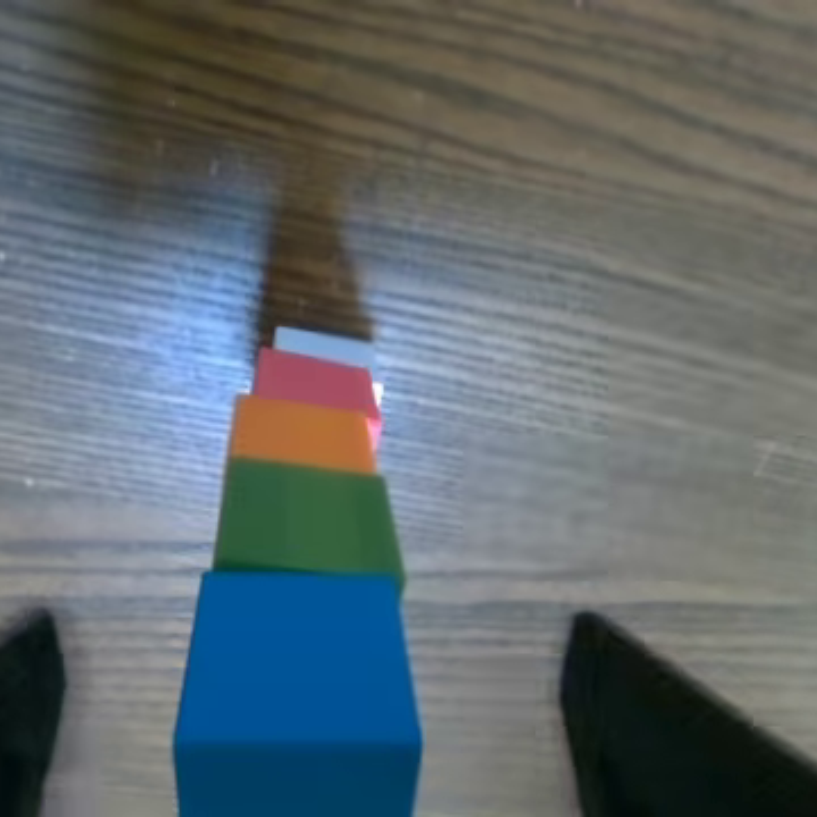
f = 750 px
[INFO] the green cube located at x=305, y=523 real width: 2.9 cm
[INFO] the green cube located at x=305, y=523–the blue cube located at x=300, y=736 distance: 3.7 cm
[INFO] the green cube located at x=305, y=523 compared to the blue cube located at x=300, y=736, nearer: The blue cube
